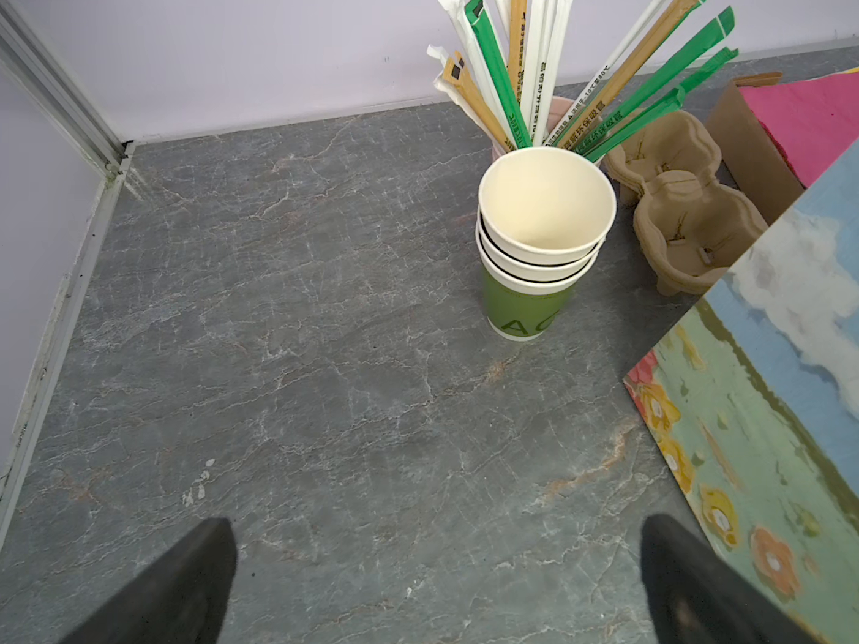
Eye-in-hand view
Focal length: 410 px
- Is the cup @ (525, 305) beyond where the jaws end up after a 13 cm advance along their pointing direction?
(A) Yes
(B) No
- (A)
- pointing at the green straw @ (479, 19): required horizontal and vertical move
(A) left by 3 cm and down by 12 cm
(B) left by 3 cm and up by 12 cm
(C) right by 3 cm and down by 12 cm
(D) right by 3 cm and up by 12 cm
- (D)
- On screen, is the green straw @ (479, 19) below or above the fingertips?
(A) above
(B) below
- (A)
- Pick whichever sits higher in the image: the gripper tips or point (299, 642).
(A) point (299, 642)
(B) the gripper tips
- (B)
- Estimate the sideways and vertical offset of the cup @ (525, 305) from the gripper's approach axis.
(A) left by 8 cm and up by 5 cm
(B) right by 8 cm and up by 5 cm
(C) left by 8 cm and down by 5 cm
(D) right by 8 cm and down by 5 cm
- (D)
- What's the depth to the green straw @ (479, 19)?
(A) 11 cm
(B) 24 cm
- (B)
